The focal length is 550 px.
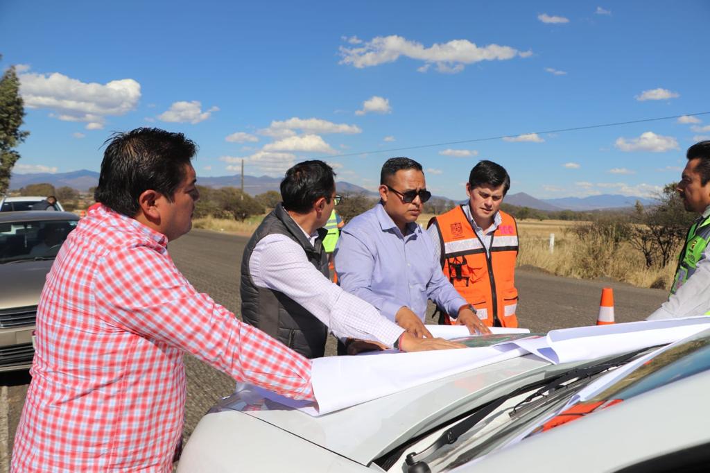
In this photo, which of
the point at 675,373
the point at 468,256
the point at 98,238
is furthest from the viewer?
the point at 468,256

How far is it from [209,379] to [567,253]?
1245cm

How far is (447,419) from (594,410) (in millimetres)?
471

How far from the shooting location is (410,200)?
141 inches

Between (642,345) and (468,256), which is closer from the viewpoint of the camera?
(642,345)

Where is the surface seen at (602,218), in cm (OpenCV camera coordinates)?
(758, -56, 1692)

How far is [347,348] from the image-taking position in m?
2.82

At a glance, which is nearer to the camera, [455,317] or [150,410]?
[150,410]

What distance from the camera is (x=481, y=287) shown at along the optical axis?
13.0 feet

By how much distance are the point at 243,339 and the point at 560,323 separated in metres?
7.22

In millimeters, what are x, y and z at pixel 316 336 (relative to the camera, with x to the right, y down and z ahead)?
(-196, 506, 2814)

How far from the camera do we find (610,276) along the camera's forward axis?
13.9 meters

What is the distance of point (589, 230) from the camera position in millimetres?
15938

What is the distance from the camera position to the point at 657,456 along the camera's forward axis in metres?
1.06

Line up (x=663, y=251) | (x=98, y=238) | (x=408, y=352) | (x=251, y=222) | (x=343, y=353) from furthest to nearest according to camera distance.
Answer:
(x=251, y=222)
(x=663, y=251)
(x=343, y=353)
(x=408, y=352)
(x=98, y=238)

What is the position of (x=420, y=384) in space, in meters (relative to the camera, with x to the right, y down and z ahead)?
(0.21, 0.48, 1.81)

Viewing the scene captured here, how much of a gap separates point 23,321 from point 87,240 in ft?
14.9

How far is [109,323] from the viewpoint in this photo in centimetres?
167

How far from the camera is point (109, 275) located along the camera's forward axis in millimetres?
1635

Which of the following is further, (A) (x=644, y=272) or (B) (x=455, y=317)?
(A) (x=644, y=272)

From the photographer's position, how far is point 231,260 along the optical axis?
16.0 meters

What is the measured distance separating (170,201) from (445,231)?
8.51 feet

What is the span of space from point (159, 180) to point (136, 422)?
30.2 inches
